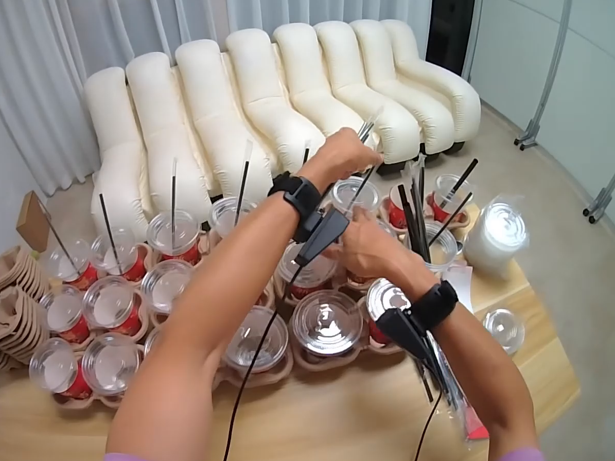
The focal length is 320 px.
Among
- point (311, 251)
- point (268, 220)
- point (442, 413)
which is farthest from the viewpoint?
point (442, 413)

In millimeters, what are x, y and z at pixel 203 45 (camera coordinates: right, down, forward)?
(-555, -1060, 1509)

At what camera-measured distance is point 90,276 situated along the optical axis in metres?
0.495

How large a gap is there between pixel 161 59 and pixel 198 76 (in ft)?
0.790

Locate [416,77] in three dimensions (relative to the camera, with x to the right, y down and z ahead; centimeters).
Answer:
(75.2, -100.7, 185.9)

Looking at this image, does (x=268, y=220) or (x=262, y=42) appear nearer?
(x=268, y=220)

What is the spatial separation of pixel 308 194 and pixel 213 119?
5.025 feet

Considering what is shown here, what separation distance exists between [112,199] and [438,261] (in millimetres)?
1232

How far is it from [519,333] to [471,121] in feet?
5.401

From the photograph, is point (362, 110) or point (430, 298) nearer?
point (430, 298)

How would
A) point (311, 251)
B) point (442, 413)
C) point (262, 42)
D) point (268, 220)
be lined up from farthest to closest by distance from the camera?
point (262, 42) → point (442, 413) → point (311, 251) → point (268, 220)

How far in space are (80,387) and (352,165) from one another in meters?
0.530

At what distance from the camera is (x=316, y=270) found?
0.506 metres

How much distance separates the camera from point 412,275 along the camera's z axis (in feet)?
1.075

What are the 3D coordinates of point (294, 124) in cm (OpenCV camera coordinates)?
(-4.6, -43.3, 125.3)

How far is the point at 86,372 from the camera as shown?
0.341 meters

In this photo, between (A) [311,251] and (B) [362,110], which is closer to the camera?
(A) [311,251]

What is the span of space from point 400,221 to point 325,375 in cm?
32.8

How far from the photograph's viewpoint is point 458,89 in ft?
5.556

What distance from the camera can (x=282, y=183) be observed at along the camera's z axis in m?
0.317

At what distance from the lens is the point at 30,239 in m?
1.205

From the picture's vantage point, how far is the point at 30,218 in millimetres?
1240

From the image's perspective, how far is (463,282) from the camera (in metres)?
0.537
